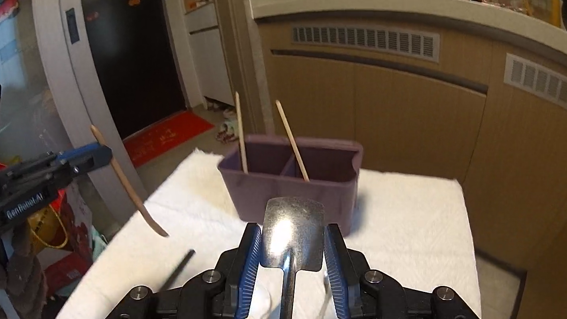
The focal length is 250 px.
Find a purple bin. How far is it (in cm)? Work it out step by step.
Position in the image: (333, 162)
Opposite edges: (219, 170), (357, 189)
Span in the image = sqrt((357 - 219)**2 + (189 - 170)**2) = 139 px
Real span ~ 18.0 cm
Distance = focal length * real span / span in the image = 250 * 18.0 / 139 = 32.4 cm
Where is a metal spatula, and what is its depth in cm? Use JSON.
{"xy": [293, 221], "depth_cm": 12.1}
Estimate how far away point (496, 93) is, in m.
0.45
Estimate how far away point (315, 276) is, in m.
0.29
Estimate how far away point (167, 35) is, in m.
1.89
